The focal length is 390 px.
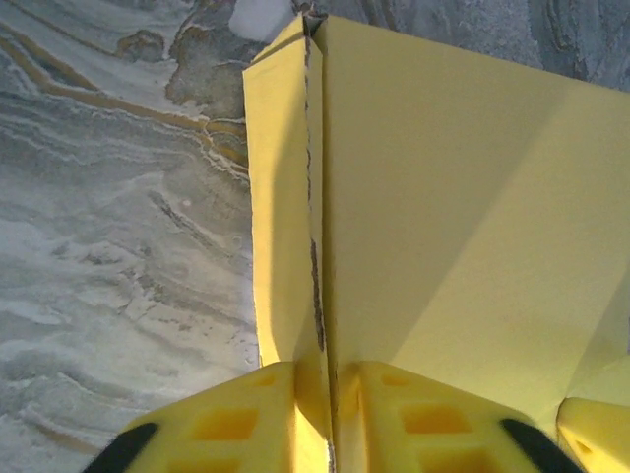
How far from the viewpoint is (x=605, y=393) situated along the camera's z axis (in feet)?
0.553

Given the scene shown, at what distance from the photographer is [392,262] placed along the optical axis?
0.093 metres

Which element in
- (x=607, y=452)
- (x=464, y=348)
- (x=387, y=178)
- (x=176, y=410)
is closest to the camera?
(x=176, y=410)

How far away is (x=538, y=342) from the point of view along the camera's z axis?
0.444 ft

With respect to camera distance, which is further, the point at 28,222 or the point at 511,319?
the point at 511,319

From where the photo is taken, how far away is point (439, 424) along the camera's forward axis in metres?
0.070

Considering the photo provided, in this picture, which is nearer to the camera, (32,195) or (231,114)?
(32,195)

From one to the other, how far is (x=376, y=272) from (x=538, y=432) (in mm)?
44

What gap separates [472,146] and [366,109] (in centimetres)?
3.6

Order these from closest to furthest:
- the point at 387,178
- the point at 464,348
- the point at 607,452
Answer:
the point at 387,178, the point at 464,348, the point at 607,452

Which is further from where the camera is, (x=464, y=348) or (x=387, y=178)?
(x=464, y=348)

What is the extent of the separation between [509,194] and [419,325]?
4.8cm

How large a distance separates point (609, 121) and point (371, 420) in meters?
0.137

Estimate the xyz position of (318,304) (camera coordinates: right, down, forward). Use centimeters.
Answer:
(0.0, 1.4, 8.2)

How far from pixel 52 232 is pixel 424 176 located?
3.31 inches

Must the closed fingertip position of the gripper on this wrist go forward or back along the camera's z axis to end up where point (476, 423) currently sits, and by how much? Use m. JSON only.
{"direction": "back", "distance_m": 0.031}

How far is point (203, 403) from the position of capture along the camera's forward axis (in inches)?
2.78

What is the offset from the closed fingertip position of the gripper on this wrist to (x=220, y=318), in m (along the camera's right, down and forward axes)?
(-0.029, -0.013, 0.013)

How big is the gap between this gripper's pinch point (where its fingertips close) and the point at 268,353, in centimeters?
1.9

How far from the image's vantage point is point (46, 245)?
0.079 metres

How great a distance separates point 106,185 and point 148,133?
0.58 inches

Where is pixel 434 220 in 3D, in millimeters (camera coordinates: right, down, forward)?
(30, -4, 99)

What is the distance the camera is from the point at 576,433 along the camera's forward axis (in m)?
0.152

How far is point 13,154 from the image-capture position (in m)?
0.073

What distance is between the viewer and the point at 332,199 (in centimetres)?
8.2

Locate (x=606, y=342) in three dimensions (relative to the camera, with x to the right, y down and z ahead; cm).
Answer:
(12.3, 4.5, 16.3)

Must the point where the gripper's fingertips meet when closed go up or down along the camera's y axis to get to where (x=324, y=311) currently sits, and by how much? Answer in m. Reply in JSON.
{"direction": "up", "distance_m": 0.019}
